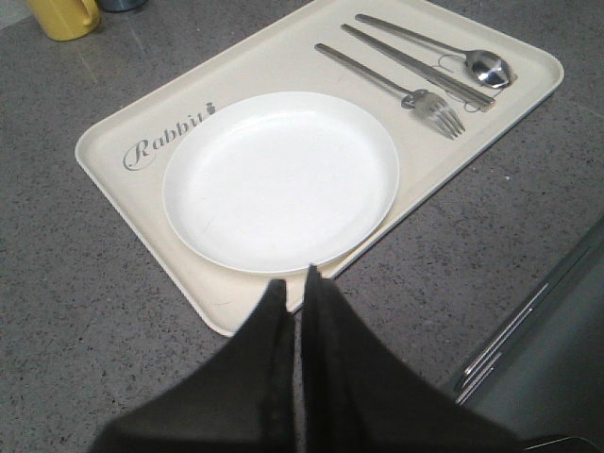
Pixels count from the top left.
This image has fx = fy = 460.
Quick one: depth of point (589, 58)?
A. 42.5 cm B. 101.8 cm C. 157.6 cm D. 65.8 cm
A

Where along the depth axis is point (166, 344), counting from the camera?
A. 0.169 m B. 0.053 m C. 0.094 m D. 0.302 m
D

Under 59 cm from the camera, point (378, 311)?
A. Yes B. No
A

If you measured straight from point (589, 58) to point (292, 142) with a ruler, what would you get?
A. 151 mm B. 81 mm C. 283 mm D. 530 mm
C

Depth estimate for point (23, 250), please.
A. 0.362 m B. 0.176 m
A

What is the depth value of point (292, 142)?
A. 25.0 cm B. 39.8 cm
B

